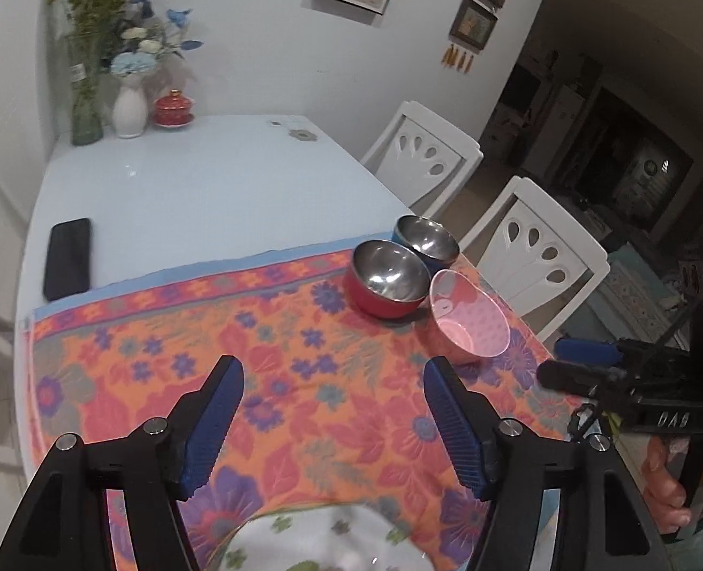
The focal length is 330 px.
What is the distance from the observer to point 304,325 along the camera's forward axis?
0.416 meters

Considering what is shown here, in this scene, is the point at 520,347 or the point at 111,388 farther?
the point at 520,347

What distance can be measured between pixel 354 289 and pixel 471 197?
299.1 cm

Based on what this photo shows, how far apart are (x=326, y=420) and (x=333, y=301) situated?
17.6 cm

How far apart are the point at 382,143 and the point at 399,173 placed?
14.0cm

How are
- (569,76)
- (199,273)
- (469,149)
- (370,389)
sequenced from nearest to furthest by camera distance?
(370,389), (199,273), (469,149), (569,76)

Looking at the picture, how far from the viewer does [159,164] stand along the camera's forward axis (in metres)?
0.573

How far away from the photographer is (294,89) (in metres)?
0.898

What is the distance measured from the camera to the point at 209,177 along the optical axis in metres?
0.589

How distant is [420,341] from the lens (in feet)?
1.508

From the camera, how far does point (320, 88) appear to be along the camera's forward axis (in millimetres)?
945

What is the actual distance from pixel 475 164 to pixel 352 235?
0.484m

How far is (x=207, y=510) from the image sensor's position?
8.96 inches

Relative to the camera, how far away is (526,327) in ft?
1.824

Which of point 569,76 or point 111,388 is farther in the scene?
point 569,76

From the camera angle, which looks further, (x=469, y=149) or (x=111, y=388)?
(x=469, y=149)

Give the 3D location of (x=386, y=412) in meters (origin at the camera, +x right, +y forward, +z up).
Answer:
(0.042, 0.366, -0.149)

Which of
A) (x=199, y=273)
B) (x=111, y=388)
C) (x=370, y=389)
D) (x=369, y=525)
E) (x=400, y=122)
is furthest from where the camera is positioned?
(x=400, y=122)

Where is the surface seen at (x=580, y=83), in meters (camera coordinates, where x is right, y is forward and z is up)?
(3.747, 3.551, 3.154)

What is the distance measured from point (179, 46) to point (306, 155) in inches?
18.05

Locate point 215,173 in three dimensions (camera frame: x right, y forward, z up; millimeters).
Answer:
(-277, 604, 230)

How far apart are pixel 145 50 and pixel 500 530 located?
862mm

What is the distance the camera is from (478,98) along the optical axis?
137.6 centimetres
